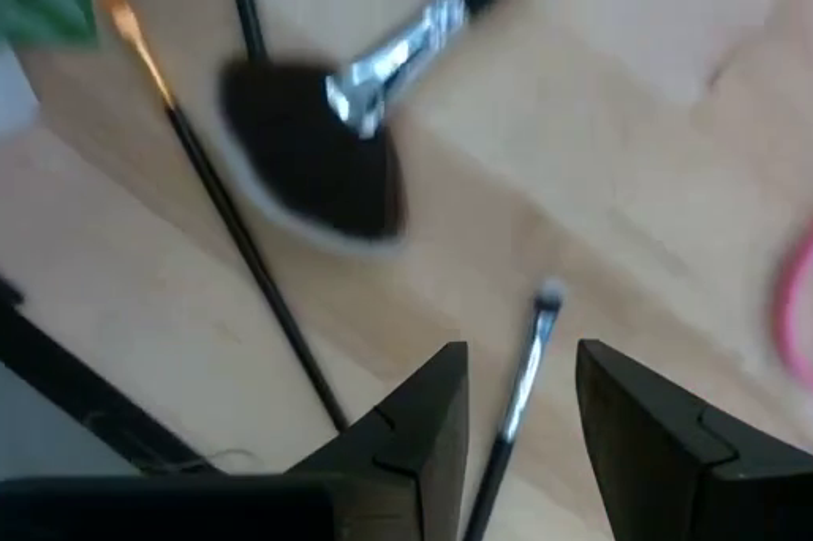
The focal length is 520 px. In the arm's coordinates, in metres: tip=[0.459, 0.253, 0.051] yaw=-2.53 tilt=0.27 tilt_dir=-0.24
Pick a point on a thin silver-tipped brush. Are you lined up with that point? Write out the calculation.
Thin silver-tipped brush: pixel (522, 372)
Spot straight below the gripper: (551, 307)
Offset right in the image ≈ -0.009 m
Offset up in the image ≈ -0.024 m
Image right, in the arm's axes = (cos(yaw), sin(yaw)) = (cos(-2.53), sin(-2.53)) = (-0.819, -0.574)
Image up, in the arm's axes = (-sin(yaw), cos(yaw)) = (0.574, -0.819)
Move = offset right × image right + offset up × image up = -0.009 × (-0.819, -0.574) + (-0.024) × (0.574, -0.819) = (-0.006, 0.025) m
Goal = tip + move = (0.459, 0.253) + (-0.006, 0.025) = (0.453, 0.278) m
Distance to move = √((-0.006)² + 0.025²) = 0.026 m
Lined up (within 0.02 m)? 0.026 ≥ 0.02, so no
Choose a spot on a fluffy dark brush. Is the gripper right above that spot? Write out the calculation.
Fluffy dark brush: pixel (321, 158)
Spot straight below the gripper: (551, 307)
Offset right in the image ≈ -0.074 m
Offset up in the image ≈ 0.049 m
Image right, in the arm's axes = (cos(yaw), sin(yaw)) = (cos(-2.53), sin(-2.53)) = (-0.819, -0.574)
Image up, in the arm's axes = (-sin(yaw), cos(yaw)) = (0.574, -0.819)
Move = offset right × image right + offset up × image up = -0.074 × (-0.819, -0.574) + 0.049 × (0.574, -0.819) = (0.089, 0.002) m
Goal = tip + move = (0.459, 0.253) + (0.089, 0.002) = (0.548, 0.255) m
Distance to move = √(0.089² + 0.002²) = 0.089 m
Lined up (within 0.02 m)? 0.089 ≥ 0.02, so no
